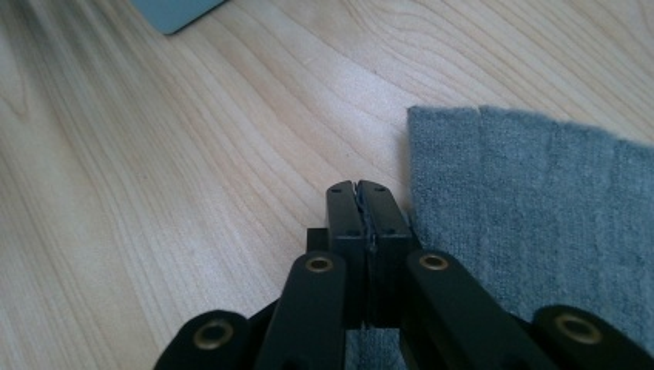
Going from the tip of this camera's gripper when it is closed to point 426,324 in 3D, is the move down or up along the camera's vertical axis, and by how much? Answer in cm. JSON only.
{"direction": "down", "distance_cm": 1.9}

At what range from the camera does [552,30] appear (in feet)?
0.437

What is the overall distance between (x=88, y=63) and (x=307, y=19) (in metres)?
0.095

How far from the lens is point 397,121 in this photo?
126 millimetres

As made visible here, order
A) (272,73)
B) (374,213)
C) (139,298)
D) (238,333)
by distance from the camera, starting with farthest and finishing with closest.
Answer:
(272,73)
(139,298)
(374,213)
(238,333)

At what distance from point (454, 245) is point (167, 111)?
116 millimetres

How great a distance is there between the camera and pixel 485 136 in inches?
3.86

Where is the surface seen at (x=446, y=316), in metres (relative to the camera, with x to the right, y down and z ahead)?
(0.019, 0.021, 0.054)

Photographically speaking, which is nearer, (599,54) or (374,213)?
(374,213)

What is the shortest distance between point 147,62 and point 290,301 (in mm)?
129

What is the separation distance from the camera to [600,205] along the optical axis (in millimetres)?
92

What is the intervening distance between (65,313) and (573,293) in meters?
0.158

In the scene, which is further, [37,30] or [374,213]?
[37,30]

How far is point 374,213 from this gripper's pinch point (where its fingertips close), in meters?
0.031

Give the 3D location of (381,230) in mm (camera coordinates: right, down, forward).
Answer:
(12, 10, 75)

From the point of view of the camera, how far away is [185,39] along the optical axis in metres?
0.142

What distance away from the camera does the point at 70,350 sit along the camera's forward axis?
111 millimetres

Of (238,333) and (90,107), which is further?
(90,107)

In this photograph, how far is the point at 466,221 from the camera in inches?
3.62

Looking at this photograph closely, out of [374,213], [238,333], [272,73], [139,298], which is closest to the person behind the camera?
[238,333]

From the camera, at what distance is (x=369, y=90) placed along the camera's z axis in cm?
13.0

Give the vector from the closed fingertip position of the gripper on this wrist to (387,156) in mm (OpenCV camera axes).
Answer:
(14, -17, 10)

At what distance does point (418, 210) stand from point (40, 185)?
0.140 m

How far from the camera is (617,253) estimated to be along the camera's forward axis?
0.098 metres

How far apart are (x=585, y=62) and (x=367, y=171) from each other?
9.6 cm

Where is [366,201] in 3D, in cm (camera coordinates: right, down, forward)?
(1.0, 0.4, 8.8)

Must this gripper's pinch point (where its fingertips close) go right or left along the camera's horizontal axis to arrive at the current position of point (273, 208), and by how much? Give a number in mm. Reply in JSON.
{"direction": "left", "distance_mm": 28}
